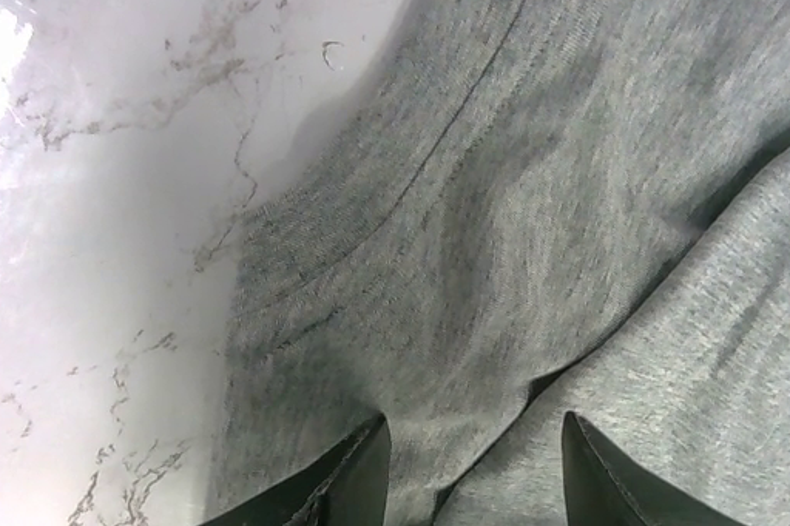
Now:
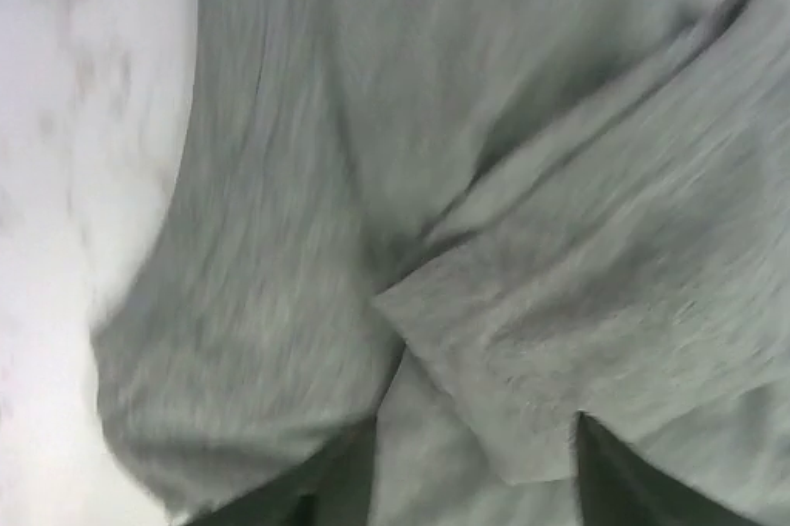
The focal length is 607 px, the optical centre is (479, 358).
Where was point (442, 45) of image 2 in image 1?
out of view
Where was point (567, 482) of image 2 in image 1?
hidden
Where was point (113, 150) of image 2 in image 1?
out of view
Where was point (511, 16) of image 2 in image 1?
out of view
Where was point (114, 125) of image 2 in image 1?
out of view
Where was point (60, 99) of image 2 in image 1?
out of view
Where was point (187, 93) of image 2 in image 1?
out of view
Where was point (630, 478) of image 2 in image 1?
on the gripper
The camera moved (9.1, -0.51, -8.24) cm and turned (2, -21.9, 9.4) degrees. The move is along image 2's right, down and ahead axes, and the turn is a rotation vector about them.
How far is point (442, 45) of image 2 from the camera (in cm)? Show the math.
Same point in image 1: out of view, so can't triangulate
Depth ≈ 19.5 cm
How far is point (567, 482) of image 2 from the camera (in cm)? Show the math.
Same point in image 1: hidden, so can't triangulate
Depth ≈ 26.3 cm
